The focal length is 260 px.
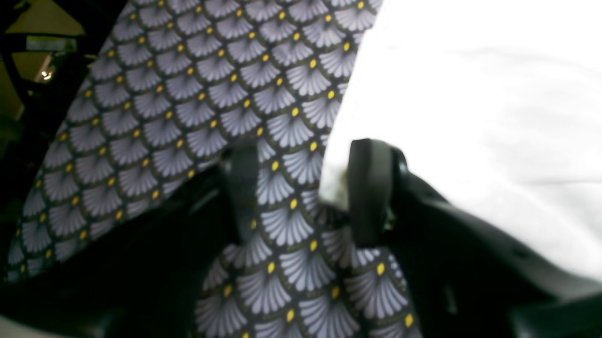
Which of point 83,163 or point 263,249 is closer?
point 263,249

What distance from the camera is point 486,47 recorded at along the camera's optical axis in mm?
166

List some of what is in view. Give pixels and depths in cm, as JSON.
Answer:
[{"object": "tablecloth", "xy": [188, 94], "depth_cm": 20.0}, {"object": "T-shirt", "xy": [471, 94], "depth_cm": 15.8}]

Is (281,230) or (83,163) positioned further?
(83,163)

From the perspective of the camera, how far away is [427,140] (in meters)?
0.154

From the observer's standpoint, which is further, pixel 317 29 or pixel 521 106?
pixel 317 29

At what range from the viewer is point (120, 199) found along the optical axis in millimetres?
182

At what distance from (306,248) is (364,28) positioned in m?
0.162

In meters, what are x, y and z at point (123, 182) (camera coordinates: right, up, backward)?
(-0.134, -0.008, -0.185)

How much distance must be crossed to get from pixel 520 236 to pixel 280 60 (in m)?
0.187

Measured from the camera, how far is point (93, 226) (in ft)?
0.587

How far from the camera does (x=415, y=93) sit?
16.5 cm

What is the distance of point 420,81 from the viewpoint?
167mm

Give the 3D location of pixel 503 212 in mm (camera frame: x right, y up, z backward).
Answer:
(106, -22, -136)

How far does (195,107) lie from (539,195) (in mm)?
227

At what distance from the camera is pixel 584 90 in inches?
5.73

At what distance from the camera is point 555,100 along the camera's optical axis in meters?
0.147

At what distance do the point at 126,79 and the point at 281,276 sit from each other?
0.207 metres
